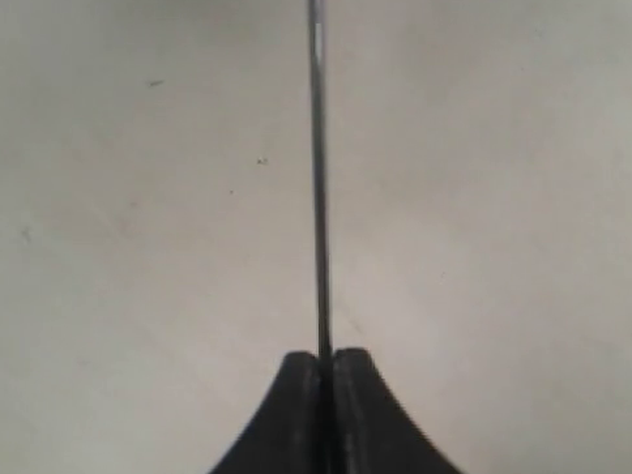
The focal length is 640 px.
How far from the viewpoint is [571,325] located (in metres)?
0.22

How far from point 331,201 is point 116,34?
0.08m

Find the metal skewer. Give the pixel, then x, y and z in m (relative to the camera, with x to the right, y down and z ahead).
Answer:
[321, 174], at (0.002, -0.020, 0.203)

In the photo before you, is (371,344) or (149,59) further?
(371,344)

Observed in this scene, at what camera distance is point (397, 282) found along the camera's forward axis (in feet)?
0.70

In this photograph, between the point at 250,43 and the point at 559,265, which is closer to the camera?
the point at 250,43

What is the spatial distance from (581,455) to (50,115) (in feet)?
0.70

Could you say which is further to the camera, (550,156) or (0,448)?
(0,448)

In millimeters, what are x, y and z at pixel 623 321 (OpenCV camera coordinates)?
(104, 29, 218)

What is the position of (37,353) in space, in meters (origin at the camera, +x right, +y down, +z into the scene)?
(-0.095, 0.039, 0.221)

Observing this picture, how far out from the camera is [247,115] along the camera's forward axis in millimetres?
199

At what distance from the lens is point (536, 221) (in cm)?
20.8

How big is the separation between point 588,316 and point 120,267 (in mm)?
157

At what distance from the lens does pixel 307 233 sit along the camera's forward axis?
0.685 ft

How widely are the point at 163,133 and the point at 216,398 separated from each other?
3.65 inches

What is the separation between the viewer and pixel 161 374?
223mm

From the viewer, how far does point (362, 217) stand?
0.21 m

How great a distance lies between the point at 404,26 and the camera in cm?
19.1
